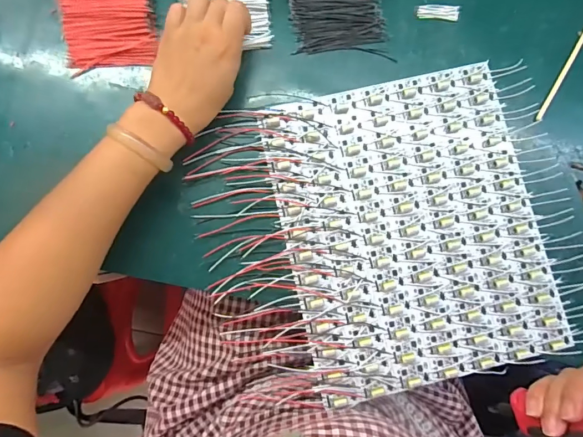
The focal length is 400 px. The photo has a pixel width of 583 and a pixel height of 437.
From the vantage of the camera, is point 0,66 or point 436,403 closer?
point 0,66

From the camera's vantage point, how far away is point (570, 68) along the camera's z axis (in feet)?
1.330

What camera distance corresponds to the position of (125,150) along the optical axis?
1.051 ft

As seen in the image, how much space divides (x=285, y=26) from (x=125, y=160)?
0.213 metres

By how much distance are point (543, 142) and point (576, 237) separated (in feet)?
0.326

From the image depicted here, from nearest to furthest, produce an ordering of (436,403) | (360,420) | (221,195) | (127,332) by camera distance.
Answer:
1. (360,420)
2. (221,195)
3. (436,403)
4. (127,332)

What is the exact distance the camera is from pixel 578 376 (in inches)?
11.29

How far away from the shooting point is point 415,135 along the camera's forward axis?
0.394 meters

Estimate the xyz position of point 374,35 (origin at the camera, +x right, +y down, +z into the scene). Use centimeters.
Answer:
(8.6, -19.0, 40.5)

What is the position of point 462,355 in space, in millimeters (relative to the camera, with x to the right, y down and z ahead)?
(160, 128, 376)

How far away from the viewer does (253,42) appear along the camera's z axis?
1.300 feet

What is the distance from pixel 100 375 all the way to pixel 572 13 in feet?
2.682

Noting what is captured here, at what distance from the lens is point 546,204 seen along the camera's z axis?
390 millimetres

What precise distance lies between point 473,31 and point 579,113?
0.135 meters

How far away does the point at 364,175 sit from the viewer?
1.277 feet

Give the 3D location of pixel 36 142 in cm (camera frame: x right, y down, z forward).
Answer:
(-24.9, -7.5, 38.4)

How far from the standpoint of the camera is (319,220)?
38.4 centimetres

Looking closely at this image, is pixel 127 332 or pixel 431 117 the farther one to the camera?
pixel 127 332

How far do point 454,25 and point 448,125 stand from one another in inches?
4.36

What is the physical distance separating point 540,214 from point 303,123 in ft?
0.821

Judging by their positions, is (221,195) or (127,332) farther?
(127,332)

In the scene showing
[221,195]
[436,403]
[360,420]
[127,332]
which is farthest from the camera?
[127,332]

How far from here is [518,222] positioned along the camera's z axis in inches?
15.40
